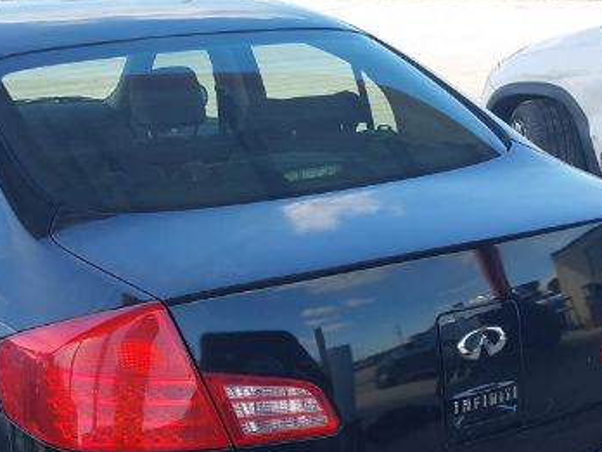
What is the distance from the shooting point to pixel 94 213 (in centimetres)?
264

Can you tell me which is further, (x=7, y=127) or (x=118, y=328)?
(x=7, y=127)

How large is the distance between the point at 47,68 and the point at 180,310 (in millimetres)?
1169

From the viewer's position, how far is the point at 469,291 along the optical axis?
2.47m

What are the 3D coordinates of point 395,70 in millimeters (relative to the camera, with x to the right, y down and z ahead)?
(278, -463, 3702)

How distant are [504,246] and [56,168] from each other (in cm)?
103

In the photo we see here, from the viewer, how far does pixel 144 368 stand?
2221 mm

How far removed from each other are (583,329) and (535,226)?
0.81 ft

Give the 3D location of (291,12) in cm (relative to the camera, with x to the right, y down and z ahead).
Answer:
(-3, -66, 385)

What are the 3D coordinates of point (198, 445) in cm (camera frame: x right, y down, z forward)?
(-19, 41, 222)

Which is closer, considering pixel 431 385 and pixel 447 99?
pixel 431 385

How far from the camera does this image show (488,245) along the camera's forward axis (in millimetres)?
2532

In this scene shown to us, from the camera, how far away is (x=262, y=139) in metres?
3.17

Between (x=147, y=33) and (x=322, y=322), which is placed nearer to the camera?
(x=322, y=322)

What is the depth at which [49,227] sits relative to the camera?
258cm

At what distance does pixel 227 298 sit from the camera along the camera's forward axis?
7.49 feet

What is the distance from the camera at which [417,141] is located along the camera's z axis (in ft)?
10.8

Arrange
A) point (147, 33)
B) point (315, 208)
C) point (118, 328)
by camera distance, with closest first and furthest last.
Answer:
1. point (118, 328)
2. point (315, 208)
3. point (147, 33)

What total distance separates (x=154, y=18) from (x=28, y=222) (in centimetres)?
114

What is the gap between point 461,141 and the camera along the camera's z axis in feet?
10.9

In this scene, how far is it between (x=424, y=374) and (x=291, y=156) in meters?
0.86

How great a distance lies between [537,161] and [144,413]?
4.79 feet

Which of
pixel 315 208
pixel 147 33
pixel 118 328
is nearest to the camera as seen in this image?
pixel 118 328
